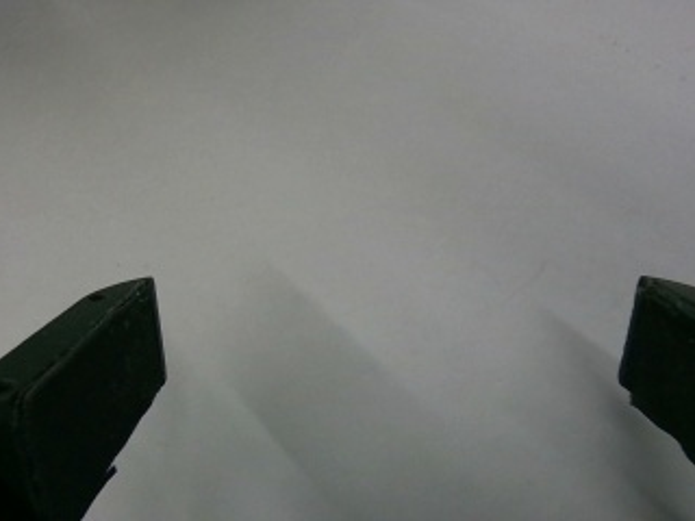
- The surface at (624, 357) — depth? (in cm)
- 8.4 cm
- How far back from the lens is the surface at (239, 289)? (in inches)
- 5.0 in
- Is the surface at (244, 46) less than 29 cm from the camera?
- yes
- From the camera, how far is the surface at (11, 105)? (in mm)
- 175 mm
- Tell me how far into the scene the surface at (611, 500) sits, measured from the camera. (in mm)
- 96 mm
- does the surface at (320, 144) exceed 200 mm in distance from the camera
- no
